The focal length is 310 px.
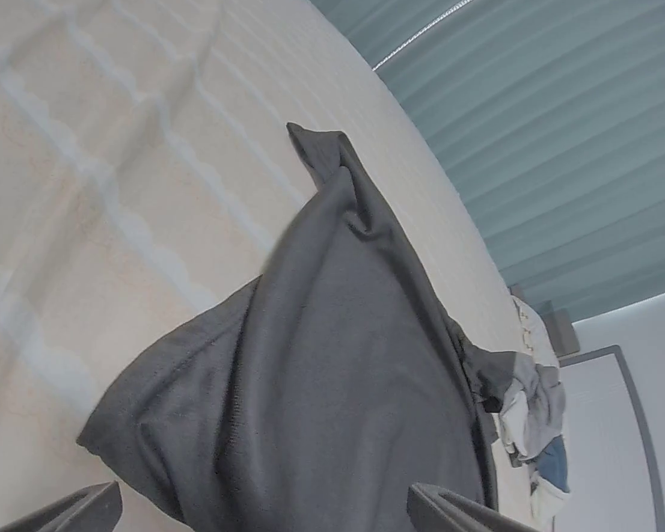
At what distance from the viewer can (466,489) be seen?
0.317 meters

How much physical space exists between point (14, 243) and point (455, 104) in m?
1.679

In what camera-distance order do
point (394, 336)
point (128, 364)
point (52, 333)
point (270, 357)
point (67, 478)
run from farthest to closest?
1. point (394, 336)
2. point (270, 357)
3. point (128, 364)
4. point (52, 333)
5. point (67, 478)

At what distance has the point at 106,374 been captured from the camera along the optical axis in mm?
99

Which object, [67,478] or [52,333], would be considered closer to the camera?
[67,478]

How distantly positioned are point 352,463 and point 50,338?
193 millimetres

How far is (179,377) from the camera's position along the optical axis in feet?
0.393

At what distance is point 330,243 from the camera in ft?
0.893

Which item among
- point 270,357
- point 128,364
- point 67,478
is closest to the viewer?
point 67,478

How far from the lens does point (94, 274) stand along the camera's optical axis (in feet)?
0.374

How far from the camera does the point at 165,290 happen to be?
139mm

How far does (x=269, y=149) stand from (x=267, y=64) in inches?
7.39

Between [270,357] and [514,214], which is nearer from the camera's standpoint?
[270,357]

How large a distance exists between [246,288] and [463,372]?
0.365m

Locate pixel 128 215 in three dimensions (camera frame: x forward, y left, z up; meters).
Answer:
(0.142, 0.103, 0.031)

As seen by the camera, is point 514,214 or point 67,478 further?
point 514,214

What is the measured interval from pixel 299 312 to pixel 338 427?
0.081 metres

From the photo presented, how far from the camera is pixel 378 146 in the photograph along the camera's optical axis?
1.888ft

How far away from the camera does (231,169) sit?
0.224 meters

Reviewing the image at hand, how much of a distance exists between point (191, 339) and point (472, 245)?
3.276 feet

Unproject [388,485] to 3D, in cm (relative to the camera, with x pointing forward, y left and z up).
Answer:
(20.6, -5.1, -16.5)

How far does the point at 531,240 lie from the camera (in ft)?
5.198

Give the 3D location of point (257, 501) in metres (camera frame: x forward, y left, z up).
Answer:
(0.112, 0.030, -0.106)
